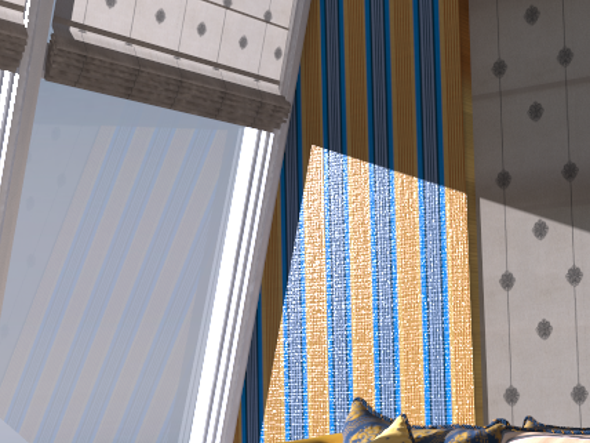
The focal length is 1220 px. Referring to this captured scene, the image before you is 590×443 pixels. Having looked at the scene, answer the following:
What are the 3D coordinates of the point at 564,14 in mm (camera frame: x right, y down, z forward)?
(1104, -854, 4959)

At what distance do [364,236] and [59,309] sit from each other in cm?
2451

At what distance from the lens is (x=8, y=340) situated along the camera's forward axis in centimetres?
2856

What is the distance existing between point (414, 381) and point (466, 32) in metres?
1.53

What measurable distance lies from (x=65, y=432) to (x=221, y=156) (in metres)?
7.80

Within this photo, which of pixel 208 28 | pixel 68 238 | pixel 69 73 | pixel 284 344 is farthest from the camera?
pixel 68 238

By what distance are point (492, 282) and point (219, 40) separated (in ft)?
5.14

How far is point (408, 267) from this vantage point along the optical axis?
5.29m

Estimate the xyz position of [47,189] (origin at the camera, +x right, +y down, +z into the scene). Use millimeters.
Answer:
(-5632, -716, 29362)

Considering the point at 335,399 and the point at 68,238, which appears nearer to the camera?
the point at 335,399

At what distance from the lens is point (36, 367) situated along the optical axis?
28.8m

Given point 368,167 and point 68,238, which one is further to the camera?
point 68,238

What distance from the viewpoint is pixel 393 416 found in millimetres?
5275

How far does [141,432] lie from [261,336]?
25.0 m

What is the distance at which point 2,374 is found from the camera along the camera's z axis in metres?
28.4

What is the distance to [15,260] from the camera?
28.8 metres

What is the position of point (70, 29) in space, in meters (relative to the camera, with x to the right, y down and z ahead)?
(-0.83, -0.72, 4.77)

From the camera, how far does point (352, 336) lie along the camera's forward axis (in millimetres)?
5450

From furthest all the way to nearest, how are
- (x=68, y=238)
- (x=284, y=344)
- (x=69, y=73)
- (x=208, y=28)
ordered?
(x=68, y=238) > (x=284, y=344) > (x=208, y=28) > (x=69, y=73)

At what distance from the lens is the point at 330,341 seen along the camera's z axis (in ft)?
18.1

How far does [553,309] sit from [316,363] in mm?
1204

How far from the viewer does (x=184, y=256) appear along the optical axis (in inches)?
1220
